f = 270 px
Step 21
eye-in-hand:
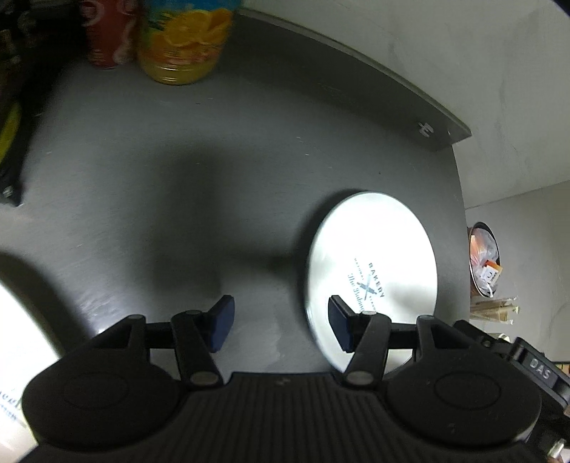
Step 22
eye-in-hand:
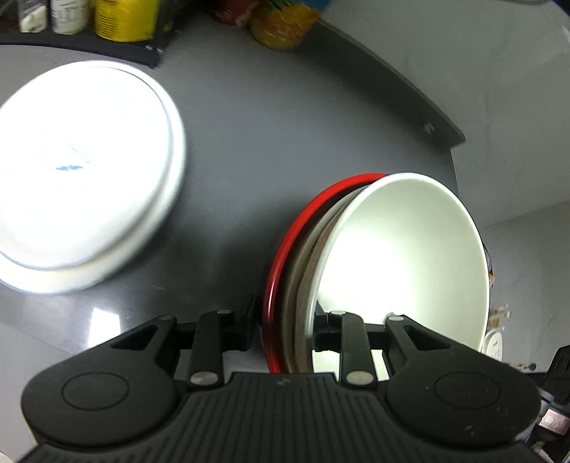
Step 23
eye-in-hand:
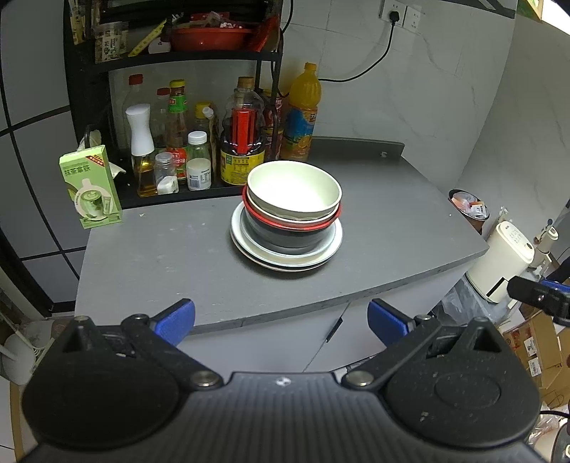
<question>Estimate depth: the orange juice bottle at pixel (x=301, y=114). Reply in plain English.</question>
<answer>600 millimetres, roughly.</answer>
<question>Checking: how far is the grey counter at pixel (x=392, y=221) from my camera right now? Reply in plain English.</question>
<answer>Around 597 millimetres.</answer>
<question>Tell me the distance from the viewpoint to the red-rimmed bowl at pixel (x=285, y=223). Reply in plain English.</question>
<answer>Estimated at 372 millimetres.</answer>
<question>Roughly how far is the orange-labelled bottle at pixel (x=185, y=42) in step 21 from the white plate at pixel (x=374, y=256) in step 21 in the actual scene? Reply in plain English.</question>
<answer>It comes to 250 millimetres.</answer>
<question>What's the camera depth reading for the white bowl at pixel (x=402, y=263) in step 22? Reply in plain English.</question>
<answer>It's roughly 218 millimetres from the lens.</answer>
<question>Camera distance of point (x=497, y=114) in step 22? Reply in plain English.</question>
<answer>About 384 millimetres from the camera.</answer>
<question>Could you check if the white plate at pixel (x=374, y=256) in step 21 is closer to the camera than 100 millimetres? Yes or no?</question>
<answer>No.</answer>
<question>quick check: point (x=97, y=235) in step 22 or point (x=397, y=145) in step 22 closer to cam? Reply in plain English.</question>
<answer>It's point (x=97, y=235) in step 22.</answer>
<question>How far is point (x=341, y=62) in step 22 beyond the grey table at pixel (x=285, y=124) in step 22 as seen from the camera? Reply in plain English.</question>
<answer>Depth difference is 80 millimetres.</answer>
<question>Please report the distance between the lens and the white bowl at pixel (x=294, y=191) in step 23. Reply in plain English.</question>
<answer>About 460 millimetres from the camera.</answer>
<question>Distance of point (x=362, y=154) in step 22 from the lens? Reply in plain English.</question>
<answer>Approximately 353 millimetres.</answer>
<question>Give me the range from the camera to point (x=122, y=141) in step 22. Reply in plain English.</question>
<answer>192 millimetres from the camera.</answer>
